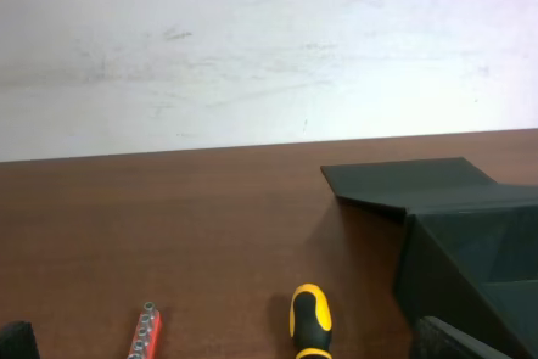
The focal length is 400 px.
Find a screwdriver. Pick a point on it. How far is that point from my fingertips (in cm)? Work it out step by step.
Where the fingertips would meet: pixel (222, 340), depth ≈ 9.5 cm
Screwdriver: pixel (310, 313), depth ≈ 28.7 cm
Ahead = object depth - fingertip depth = 28.7 - 9.5 = 19.2 cm
Right of the fingertips ≈ 6.3 cm
Down from the fingertips ≈ 4.8 cm
Total distance = sqrt(ahead^2 + right^2 + down^2) = sqrt(19.2^2 + 6.3^2 + 4.8^2) = 20.8 cm
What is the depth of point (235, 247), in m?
0.403
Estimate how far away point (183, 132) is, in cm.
60.6
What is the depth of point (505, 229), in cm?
31.0
